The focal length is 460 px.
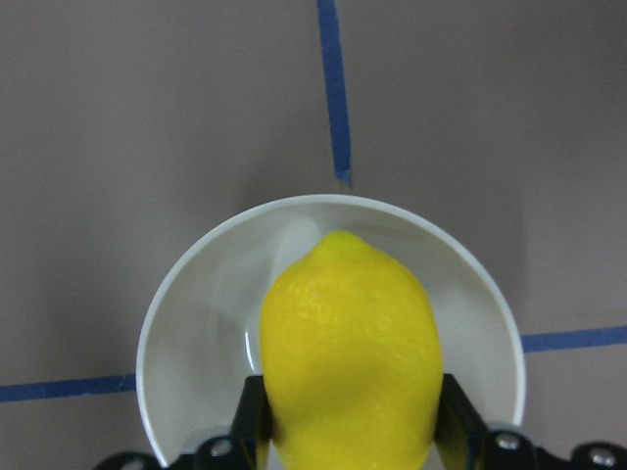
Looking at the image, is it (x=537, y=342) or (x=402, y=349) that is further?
(x=537, y=342)

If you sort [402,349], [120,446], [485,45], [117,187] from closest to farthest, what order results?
[402,349]
[485,45]
[117,187]
[120,446]

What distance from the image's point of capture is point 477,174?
0.753ft

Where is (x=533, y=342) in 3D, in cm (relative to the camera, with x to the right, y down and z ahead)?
(11.5, 5.7, 24.0)

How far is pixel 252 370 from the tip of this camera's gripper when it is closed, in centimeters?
9.1

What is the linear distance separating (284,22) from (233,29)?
2.6cm

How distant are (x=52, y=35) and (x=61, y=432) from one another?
0.219 metres

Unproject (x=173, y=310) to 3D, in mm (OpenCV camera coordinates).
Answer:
(-58, 31, 188)

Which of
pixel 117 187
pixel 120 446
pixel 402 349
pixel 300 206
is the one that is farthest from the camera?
pixel 120 446

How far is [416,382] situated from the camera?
12.7 centimetres

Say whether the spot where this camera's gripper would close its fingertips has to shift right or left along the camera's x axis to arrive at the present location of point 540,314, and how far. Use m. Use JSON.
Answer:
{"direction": "right", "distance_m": 0.106}

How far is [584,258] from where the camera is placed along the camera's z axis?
0.233 m

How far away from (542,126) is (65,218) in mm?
252

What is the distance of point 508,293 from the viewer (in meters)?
0.237

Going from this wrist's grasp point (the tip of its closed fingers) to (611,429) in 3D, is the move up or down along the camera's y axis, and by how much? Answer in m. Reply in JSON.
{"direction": "down", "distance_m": 0.048}

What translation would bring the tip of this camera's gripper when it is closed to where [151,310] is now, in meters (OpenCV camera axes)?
(-0.075, -0.028, 0.017)

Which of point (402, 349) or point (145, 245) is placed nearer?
point (402, 349)

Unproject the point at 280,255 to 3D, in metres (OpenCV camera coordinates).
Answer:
(-0.018, 0.010, 0.229)

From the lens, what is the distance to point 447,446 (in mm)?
139

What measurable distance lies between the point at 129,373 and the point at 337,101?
0.613ft

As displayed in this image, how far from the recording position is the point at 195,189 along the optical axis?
239mm

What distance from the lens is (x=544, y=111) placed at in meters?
0.224

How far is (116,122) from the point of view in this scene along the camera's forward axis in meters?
0.236

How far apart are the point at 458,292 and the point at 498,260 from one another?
0.043 meters

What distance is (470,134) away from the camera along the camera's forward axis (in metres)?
0.227

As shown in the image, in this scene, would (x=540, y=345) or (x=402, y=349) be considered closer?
(x=402, y=349)

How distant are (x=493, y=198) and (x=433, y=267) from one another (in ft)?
0.168
